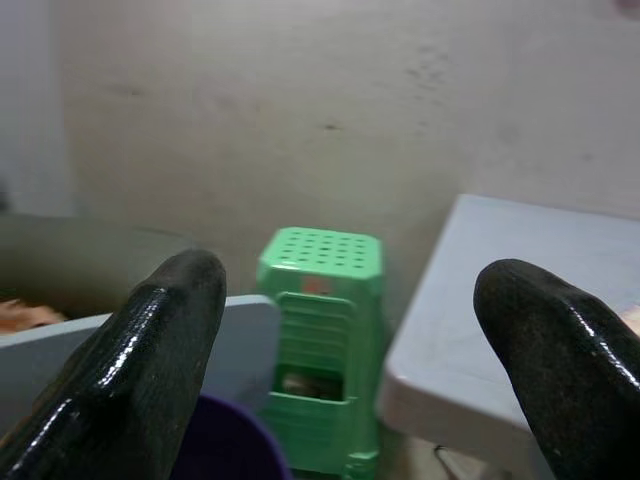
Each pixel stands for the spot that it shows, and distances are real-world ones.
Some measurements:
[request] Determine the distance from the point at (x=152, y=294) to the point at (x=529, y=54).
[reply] About 39.1 inches
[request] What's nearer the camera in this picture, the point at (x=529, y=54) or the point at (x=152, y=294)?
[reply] The point at (x=152, y=294)
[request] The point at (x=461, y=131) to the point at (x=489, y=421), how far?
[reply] About 30.7 inches
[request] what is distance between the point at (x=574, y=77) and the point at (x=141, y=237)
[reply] About 39.6 inches
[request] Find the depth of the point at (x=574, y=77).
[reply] About 33.2 inches
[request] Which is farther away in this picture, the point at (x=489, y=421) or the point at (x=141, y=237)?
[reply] The point at (x=141, y=237)
